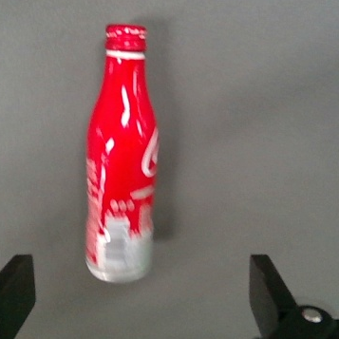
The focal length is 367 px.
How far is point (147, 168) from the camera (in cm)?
24.2
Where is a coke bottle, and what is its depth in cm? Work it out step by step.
Pixel: (122, 156)
Edges: (121, 282), (124, 25)
Apparent span = √((124 − 121)² + (282 − 25)²) = 257 px
Actual span ≈ 17.7 cm
Distance from the camera = focal length × actual span / apparent span = 367 × 17.7 / 257 = 25.3 cm
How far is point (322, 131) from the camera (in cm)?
29.7
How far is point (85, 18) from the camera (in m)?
0.264
